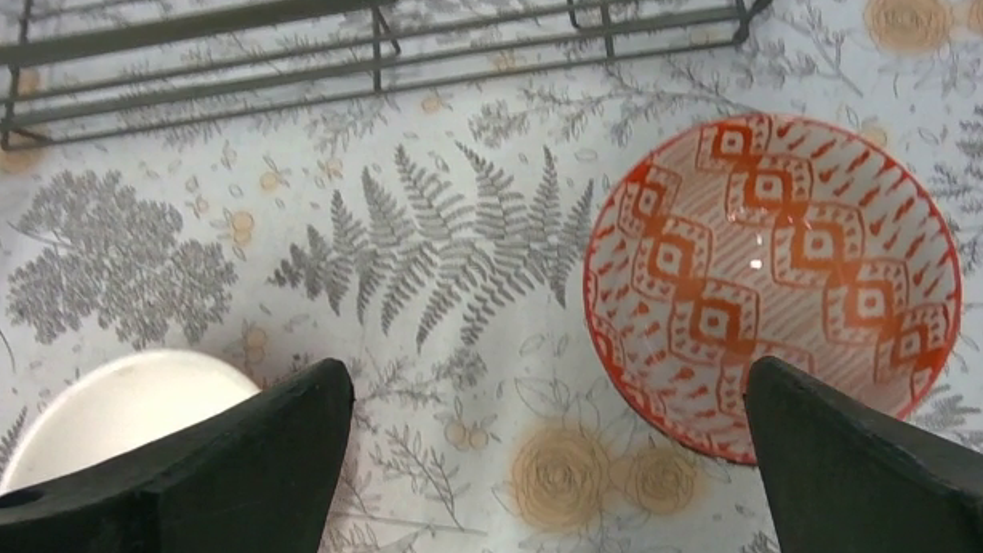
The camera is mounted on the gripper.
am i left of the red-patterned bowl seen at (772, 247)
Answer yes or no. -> Yes
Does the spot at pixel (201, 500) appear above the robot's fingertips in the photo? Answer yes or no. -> No.
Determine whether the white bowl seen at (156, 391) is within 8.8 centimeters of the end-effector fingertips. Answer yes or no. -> No
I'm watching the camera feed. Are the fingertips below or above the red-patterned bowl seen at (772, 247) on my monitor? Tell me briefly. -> In the photo, the fingertips are below the red-patterned bowl seen at (772, 247).
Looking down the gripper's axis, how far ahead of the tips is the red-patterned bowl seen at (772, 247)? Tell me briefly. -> Approximately 10.4 centimeters.
